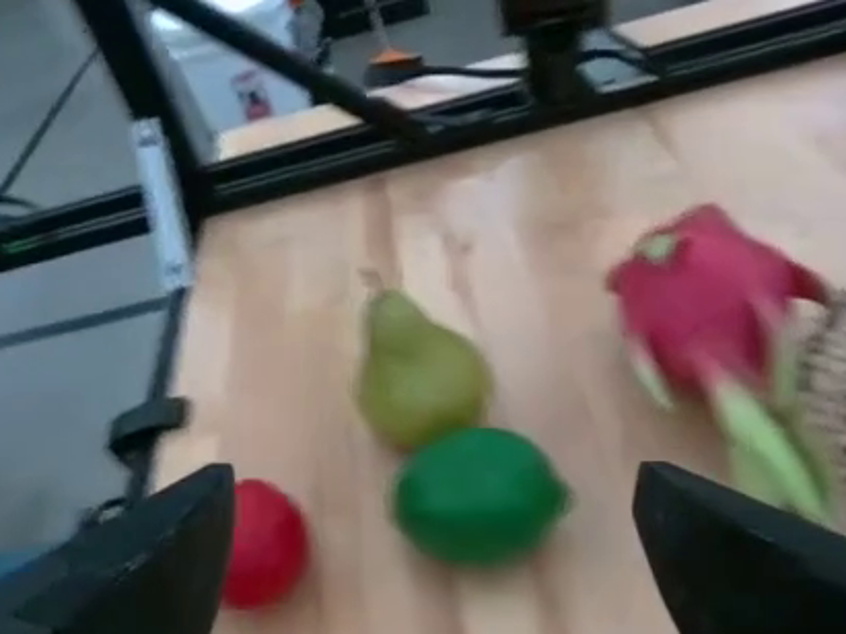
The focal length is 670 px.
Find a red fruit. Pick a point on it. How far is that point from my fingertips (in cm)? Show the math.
Where the fingertips would meet: at (434, 488), depth: about 10.9 cm
Red fruit: at (272, 548), depth: about 32.2 cm
Forward = object depth - fingertip depth = 32.2 - 10.9 = 21.3 cm
Right of the fingertips: about -5.8 cm
Down from the fingertips: about 6.6 cm
Distance = sqrt(forward^2 + right^2 + down^2) = sqrt(21.3^2 + (-5.8)^2 + 6.6^2) = 23.0 cm
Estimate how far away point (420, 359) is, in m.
0.357
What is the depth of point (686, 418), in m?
0.367
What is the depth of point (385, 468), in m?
0.393
